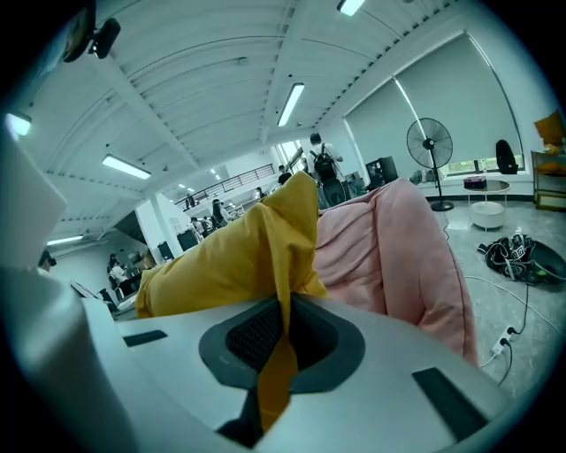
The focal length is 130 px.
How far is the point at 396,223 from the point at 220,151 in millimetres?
4078

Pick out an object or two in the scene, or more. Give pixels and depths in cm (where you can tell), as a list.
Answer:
- pink seat (397,247): 25.9 cm
- orange fabric (278,265)

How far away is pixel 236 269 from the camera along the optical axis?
4.26 inches

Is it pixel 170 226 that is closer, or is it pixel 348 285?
pixel 348 285

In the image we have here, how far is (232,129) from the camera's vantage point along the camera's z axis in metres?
2.479

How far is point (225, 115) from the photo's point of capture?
1.945 m

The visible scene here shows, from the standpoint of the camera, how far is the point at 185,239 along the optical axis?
3.288m

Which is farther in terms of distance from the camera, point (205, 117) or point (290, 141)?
point (290, 141)

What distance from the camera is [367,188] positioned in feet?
9.472

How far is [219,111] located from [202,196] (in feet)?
13.065

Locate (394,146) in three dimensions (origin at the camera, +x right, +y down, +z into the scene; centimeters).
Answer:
(239.0, -178.5, 216.9)

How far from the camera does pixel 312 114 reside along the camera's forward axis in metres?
2.992

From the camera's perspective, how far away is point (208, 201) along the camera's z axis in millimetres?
5021

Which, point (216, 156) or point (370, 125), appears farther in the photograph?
point (216, 156)

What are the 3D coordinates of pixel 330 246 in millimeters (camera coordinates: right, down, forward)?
(134, 57, 390)

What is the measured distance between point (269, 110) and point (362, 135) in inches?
93.09

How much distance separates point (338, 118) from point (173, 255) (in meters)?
5.864

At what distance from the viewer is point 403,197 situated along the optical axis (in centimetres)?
26.1
